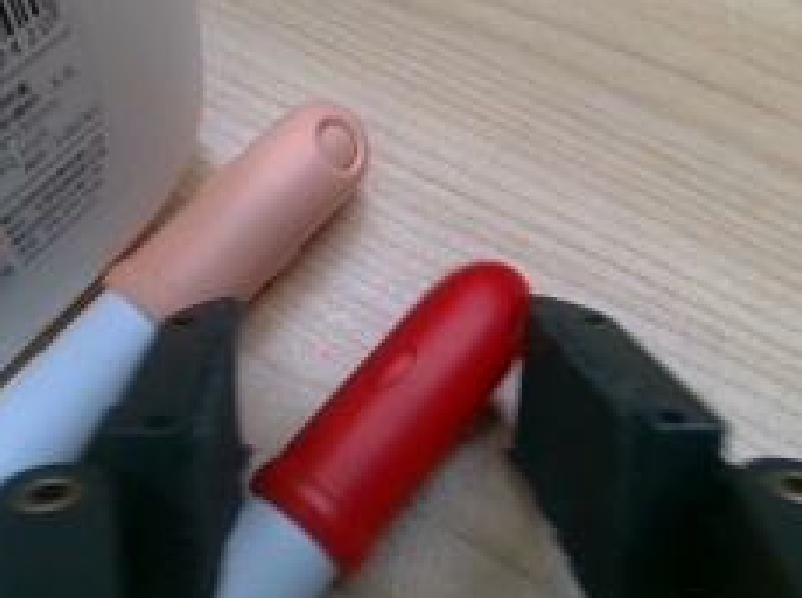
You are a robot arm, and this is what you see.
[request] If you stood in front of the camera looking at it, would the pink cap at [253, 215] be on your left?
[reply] no
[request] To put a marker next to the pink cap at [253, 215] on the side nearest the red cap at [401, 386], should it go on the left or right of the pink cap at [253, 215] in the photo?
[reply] right
